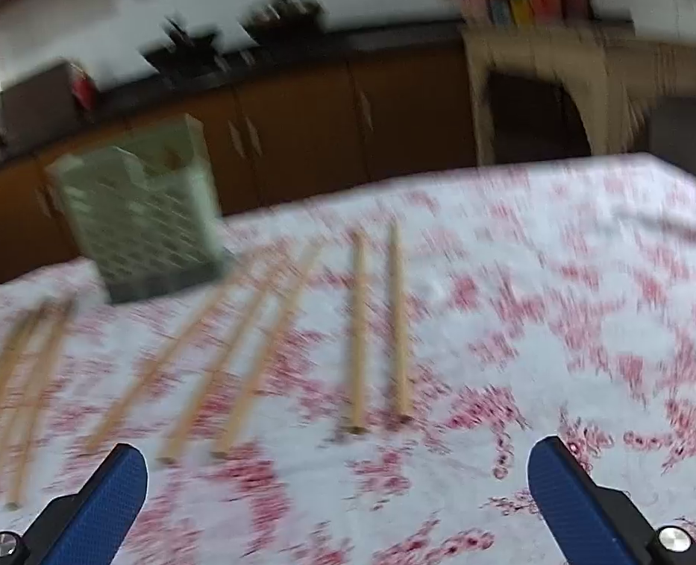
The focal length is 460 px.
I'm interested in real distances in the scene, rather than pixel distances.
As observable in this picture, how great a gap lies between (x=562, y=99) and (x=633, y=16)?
1.754 ft

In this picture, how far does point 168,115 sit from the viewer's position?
1.36 metres

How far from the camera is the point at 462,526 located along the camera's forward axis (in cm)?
17.8

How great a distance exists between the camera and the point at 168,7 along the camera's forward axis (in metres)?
1.63

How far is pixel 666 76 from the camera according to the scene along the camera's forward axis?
0.71 m

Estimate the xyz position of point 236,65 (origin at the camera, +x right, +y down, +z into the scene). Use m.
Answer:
(-0.385, -0.763, 1.454)

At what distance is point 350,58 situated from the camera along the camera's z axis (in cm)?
137.0

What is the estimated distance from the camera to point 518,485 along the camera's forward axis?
19.1 centimetres

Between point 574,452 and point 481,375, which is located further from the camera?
point 481,375

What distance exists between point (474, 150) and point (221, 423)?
154.7 cm

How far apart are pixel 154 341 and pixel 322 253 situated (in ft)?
0.56

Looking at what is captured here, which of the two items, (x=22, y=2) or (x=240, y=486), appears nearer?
(x=240, y=486)

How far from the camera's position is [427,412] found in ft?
0.79

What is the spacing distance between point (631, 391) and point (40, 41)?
2.38 metres

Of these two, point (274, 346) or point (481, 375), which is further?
point (274, 346)

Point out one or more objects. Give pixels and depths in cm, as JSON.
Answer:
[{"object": "holder", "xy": [142, 221], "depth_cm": 36.4}]

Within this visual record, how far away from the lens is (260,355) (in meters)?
0.30

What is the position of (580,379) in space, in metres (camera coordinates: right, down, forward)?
(0.135, 0.054, 0.239)
